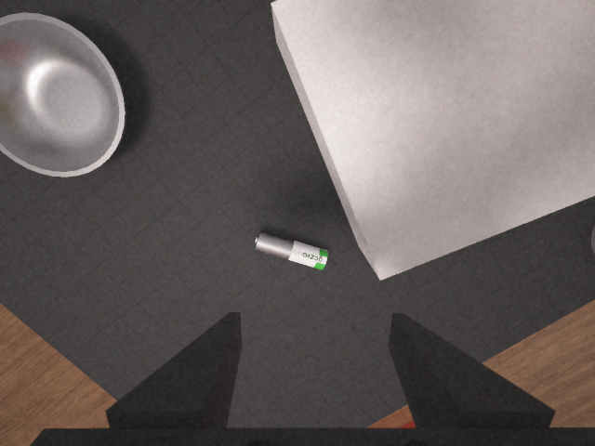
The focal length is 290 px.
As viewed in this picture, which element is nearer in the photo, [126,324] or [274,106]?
[274,106]

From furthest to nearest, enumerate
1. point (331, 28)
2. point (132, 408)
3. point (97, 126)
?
point (97, 126) > point (331, 28) > point (132, 408)

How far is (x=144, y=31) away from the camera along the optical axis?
6.77 inches

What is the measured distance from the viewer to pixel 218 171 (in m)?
0.196

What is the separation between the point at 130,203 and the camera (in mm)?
201

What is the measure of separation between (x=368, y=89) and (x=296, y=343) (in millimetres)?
192

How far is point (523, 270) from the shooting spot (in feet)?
0.731

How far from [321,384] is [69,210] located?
0.771ft

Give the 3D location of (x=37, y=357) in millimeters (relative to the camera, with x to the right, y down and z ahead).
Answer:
(-1013, 524, 1136)

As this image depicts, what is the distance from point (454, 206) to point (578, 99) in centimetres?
7.3

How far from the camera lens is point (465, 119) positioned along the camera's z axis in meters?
0.139

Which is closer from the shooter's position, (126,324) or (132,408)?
(132,408)

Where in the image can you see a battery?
(291, 250)

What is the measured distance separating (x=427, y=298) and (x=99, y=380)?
27.6 cm

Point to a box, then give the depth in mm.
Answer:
(444, 114), 138 mm

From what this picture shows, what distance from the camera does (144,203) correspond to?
0.201 meters

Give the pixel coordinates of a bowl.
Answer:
(57, 98)

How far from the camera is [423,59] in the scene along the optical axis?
131mm

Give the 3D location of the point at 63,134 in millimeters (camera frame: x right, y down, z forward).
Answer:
(-147, -56, 183)

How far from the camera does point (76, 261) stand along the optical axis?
212 millimetres
